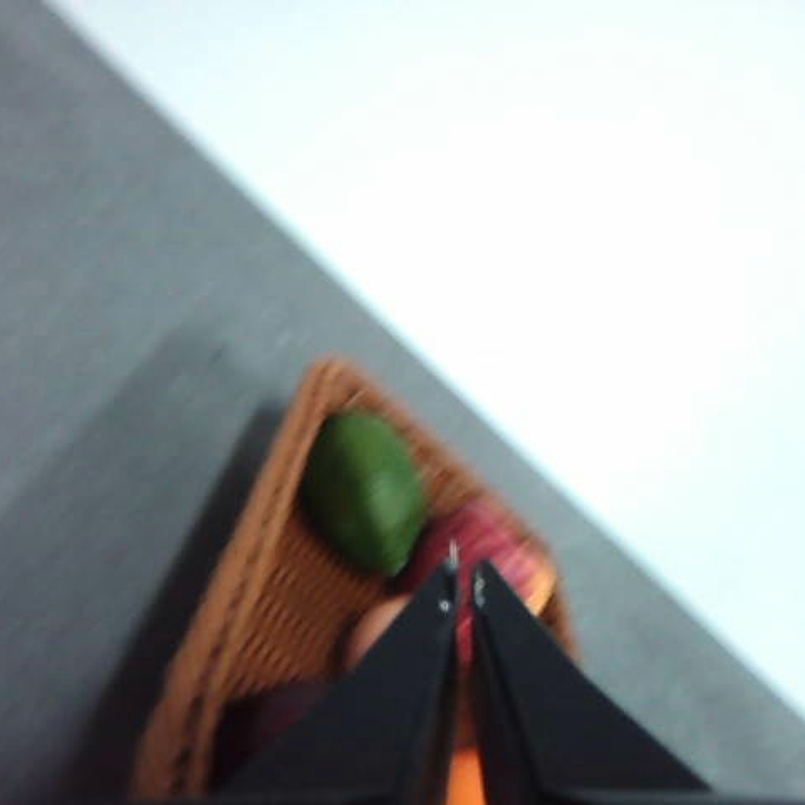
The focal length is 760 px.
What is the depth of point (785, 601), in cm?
90.9
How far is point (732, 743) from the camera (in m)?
0.69
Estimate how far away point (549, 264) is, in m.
0.72
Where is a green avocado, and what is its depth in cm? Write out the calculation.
Position in the image: (361, 493)
Edges: (339, 552), (391, 429)
Span in pixels = √((391 - 339)² + (552 - 429)²) = 134 px
Physical span ≈ 6.6 cm
Depth = focal length · physical span / span in pixels = 760 · 6.6 / 134 = 37.4 cm
